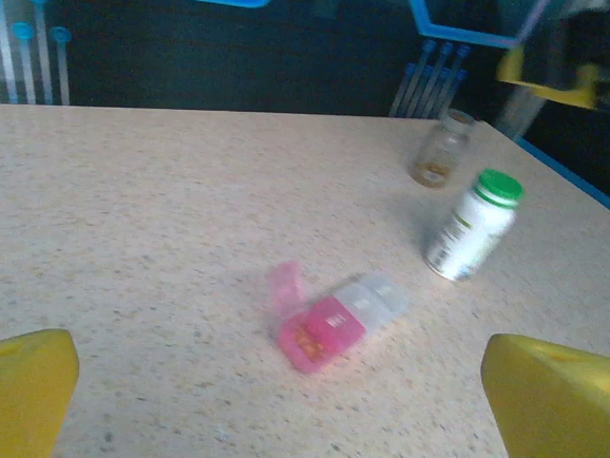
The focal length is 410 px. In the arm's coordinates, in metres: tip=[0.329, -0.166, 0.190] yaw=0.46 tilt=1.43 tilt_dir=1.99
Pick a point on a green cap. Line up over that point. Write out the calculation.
Green cap: at (499, 187)
Going straight down, the gripper lands: below the image
Gap right in the image: about 0.209 m
Gap up in the image: about 0.240 m
Image right, in the arm's axes = (cos(yaw), sin(yaw)) = (cos(0.46), sin(0.46)) = (0.896, 0.444)
Image up, in the arm's axes = (-sin(yaw), cos(yaw)) = (-0.444, 0.896)
Move = gap right * image right + gap up * image up = 0.209 * (0.896, 0.444) + 0.240 * (-0.444, 0.896) = (0.081, 0.308) m
Target = tip + move = (0.329, -0.166) + (0.081, 0.308) = (0.410, 0.142) m
Length of the move = sqrt(0.081^2 + 0.308^2) = 0.318 m
Lined up to begin with (within 0.02 m)? 0.318 >= 0.02, so no
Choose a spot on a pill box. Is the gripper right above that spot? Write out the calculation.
Pill box: at (336, 319)
Going straight down, the gripper lands: below the image
Gap right in the image: about 0.080 m
Gap up in the image: about 0.144 m
Image right, in the arm's axes = (cos(yaw), sin(yaw)) = (cos(0.46), sin(0.46)) = (0.896, 0.444)
Image up, in the arm's axes = (-sin(yaw), cos(yaw)) = (-0.444, 0.896)
Move = gap right * image right + gap up * image up = 0.080 * (0.896, 0.444) + 0.144 * (-0.444, 0.896) = (0.008, 0.165) m
Target = tip + move = (0.329, -0.166) + (0.008, 0.165) = (0.337, -0.001) m
Length of the move = sqrt(0.008^2 + 0.165^2) = 0.165 m
Lined up (within 0.02 m)? 0.165 >= 0.02, so no
